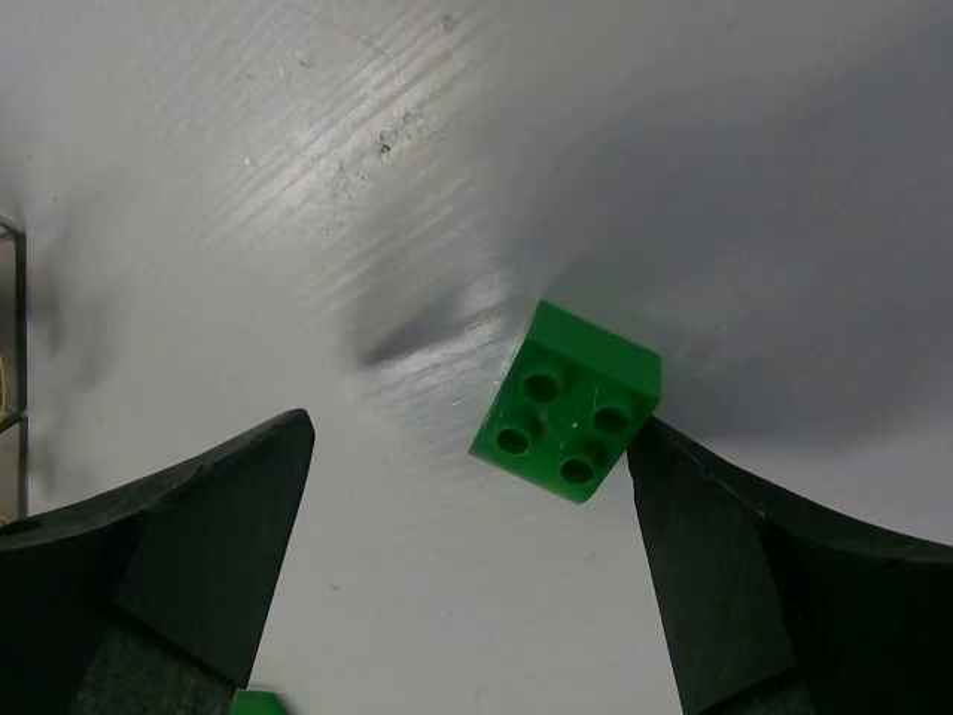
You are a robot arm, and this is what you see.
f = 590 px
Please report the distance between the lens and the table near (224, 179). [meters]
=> 0.142 m.
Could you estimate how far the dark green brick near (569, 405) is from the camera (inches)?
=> It's 5.2 in away.
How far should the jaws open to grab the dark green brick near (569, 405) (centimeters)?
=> Probably around 3.2 cm.
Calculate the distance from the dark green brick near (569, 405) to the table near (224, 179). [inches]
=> 3.9 in
